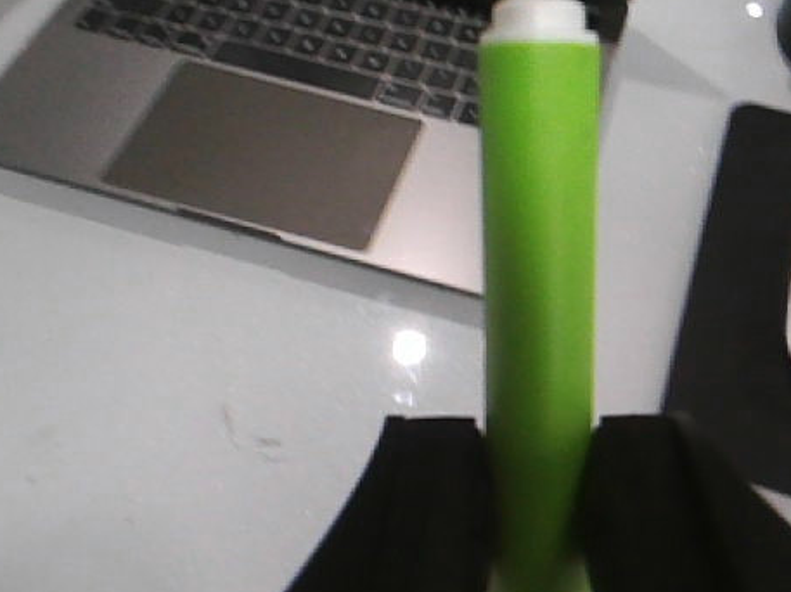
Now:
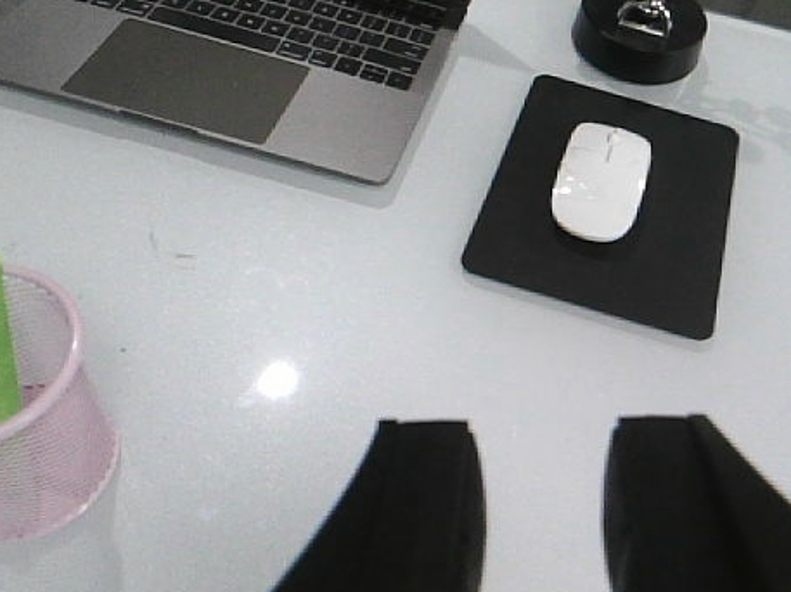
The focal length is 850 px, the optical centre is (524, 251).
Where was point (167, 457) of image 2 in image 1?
out of view
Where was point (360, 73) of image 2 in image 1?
hidden
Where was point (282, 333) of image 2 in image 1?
hidden
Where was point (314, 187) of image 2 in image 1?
[438, 313]
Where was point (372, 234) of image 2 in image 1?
hidden
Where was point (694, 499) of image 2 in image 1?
on the gripper
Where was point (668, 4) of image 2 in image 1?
out of view
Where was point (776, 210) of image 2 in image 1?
out of view
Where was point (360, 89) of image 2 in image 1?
hidden
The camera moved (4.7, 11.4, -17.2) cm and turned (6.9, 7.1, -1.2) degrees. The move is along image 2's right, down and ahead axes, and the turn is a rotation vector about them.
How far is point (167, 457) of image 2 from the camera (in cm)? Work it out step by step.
In image 1: out of view, so can't triangulate
Depth ~ 42.2 cm
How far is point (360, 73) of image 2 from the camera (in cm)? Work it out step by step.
In image 1: hidden, so can't triangulate
Depth ~ 61.2 cm
